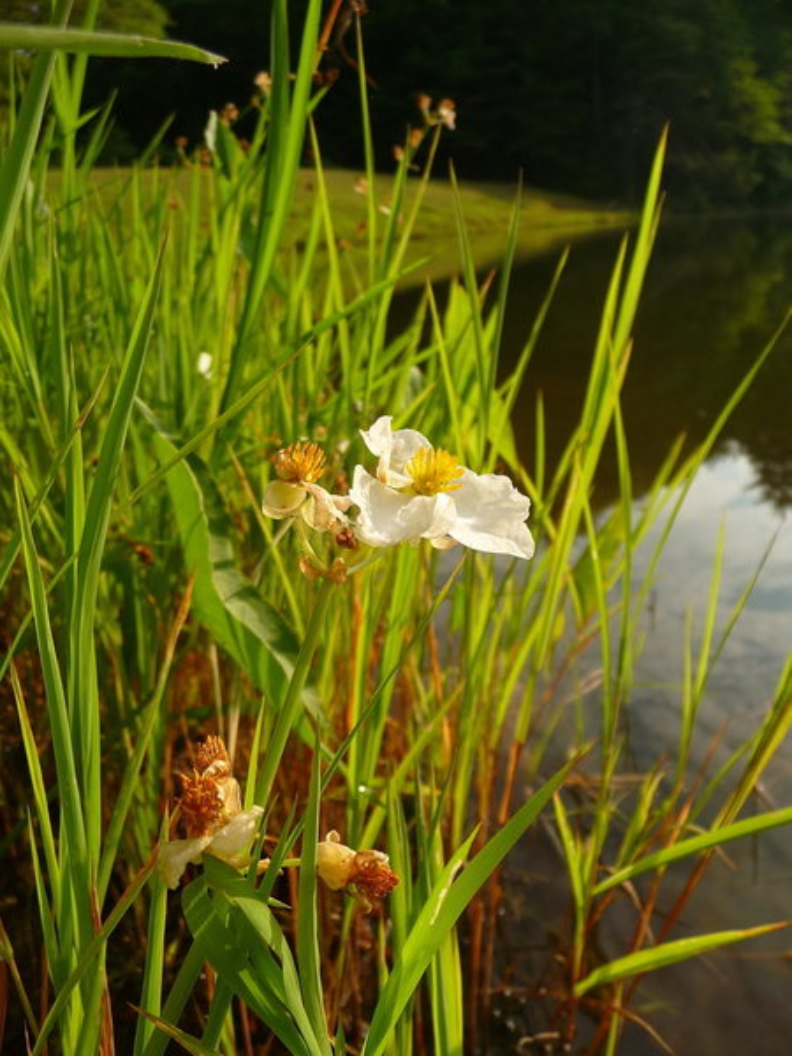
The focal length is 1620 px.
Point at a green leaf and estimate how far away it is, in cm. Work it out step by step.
Location: (226, 576)
Opposite edges: (148, 414), (278, 699)
Span in the image = √((278 - 148)² + (699 - 414)²) = 313 px
True span ≈ 12.3 cm
Depth = focal length × true span / span in the image = 1620 × 12.3 / 313 = 63.7 cm
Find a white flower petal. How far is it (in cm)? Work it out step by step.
Location: (396, 513)
Opposite edges: (352, 500), (449, 525)
Span in the image = √((449 - 352)² + (525 - 500)²) = 100 px
True span ≈ 2.5 cm
Depth = focal length × true span / span in the image = 1620 × 2.5 / 100 = 40.5 cm
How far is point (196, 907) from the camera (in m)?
0.391
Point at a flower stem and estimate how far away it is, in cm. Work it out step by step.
Location: (293, 696)
Opposite edges: (259, 801), (330, 579)
Span in the image = √((330 - 259)² + (801 - 579)²) = 233 px
True span ≈ 5.6 cm
Depth = focal length × true span / span in the image = 1620 × 5.6 / 233 = 38.9 cm
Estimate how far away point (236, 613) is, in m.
0.632
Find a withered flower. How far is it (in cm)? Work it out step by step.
Location: (210, 815)
Opposite edges: (176, 886), (220, 738)
Span in the image = √((220 - 176)² + (886 - 738)²) = 154 px
True span ≈ 3.6 cm
Depth = focal length × true span / span in the image = 1620 × 3.6 / 154 = 37.9 cm
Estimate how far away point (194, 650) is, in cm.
89.8
